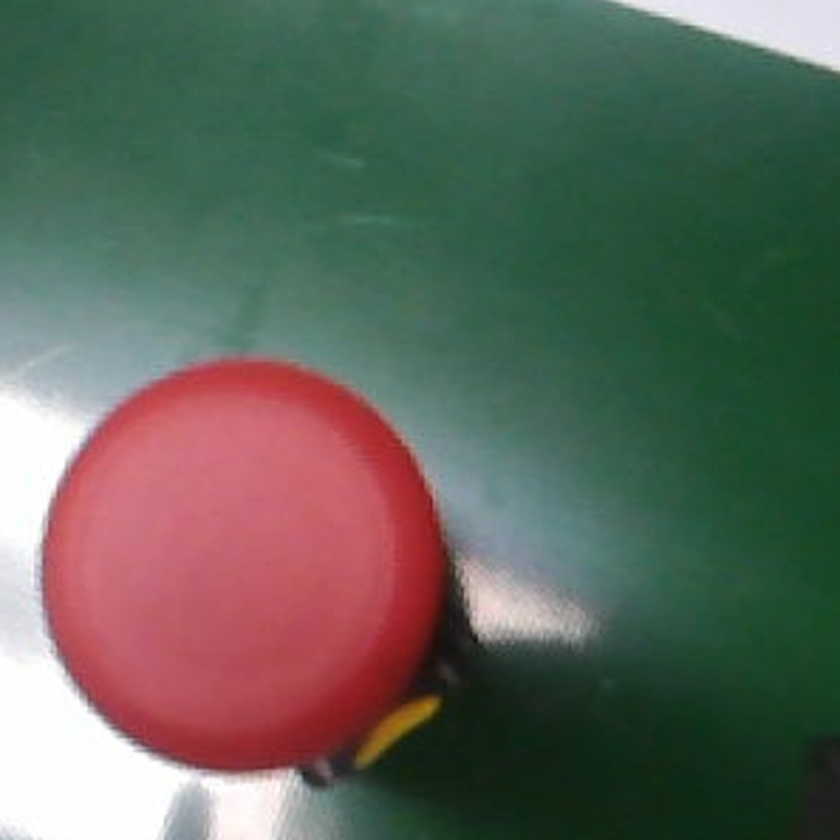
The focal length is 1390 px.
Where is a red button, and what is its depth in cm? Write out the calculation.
Location: (241, 535)
Edge pixels: (244, 360), (244, 767)
Size in the image = 767 - 360 = 407 px
Real size ~ 3.2 cm
Distance = focal length * real size / size in the image = 1390 * 3.2 / 407 = 10.9 cm
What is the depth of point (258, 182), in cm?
21.3
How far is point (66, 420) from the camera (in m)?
0.211
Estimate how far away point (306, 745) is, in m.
0.106
